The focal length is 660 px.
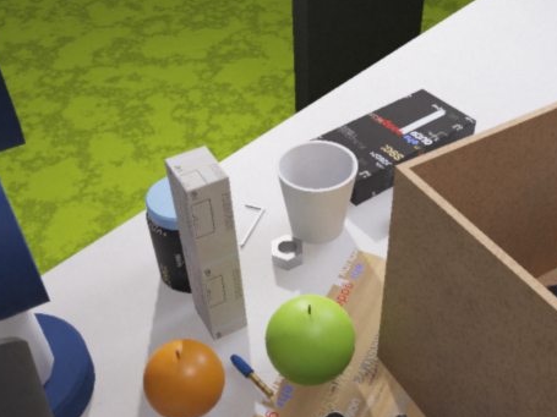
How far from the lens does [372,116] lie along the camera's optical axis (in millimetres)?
820

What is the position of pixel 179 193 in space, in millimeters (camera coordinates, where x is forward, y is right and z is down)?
(524, -77, -11)

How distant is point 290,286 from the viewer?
26.31 inches

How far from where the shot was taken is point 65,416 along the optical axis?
1.786ft

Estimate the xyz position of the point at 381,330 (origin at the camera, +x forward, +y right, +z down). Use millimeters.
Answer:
(569, 89, 106)

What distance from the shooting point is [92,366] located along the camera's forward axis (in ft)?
1.936

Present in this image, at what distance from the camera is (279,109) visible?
2240 millimetres

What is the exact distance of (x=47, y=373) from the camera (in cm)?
55.5

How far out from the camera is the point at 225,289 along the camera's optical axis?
585mm

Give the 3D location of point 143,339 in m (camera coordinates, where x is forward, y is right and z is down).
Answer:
(0.627, -0.127, 0.124)

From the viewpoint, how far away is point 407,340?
1.741 ft

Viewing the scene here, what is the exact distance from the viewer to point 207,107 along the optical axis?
2.269m
